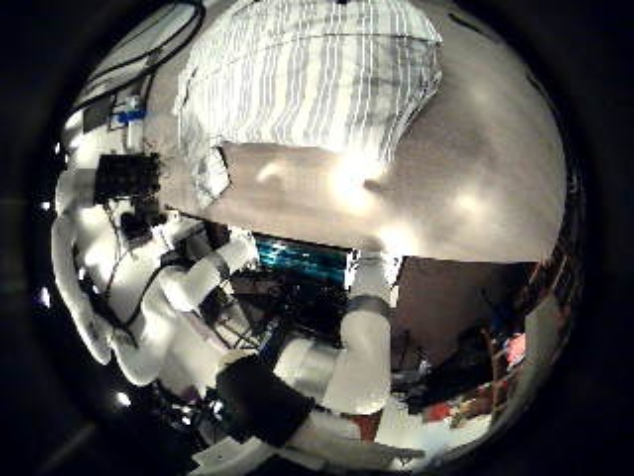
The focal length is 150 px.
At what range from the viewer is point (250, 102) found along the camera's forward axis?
214 mm

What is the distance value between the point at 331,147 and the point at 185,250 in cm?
186.1

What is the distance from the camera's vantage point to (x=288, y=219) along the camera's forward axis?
12.43 inches

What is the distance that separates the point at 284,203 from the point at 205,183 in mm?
254

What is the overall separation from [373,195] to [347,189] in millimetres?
44

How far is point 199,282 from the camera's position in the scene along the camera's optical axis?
34.4cm

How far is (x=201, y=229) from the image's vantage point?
5.332 feet

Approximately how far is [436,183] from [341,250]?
0.28m

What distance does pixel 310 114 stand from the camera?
0.19 metres

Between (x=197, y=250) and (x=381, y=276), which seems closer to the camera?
(x=381, y=276)

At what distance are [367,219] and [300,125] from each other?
0.19 metres

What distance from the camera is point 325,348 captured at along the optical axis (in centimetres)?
20.3

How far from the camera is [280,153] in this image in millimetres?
259

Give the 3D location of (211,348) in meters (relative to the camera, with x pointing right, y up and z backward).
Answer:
(-2.795, -3.162, -2.981)

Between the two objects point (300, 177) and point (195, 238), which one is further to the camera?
point (195, 238)

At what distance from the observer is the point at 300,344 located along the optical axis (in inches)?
8.26

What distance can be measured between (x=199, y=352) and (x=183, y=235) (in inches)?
149.60

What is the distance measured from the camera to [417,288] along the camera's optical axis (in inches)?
42.61

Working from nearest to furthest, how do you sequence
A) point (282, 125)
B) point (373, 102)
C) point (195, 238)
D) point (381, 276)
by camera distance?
point (373, 102)
point (282, 125)
point (381, 276)
point (195, 238)

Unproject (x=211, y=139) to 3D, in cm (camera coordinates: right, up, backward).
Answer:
(-24.0, 22.6, -27.6)

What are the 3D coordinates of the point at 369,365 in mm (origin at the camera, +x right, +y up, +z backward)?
(78, -177, -151)

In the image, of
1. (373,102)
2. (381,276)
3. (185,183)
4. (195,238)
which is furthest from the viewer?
(195,238)

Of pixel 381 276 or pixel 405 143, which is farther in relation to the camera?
pixel 381 276
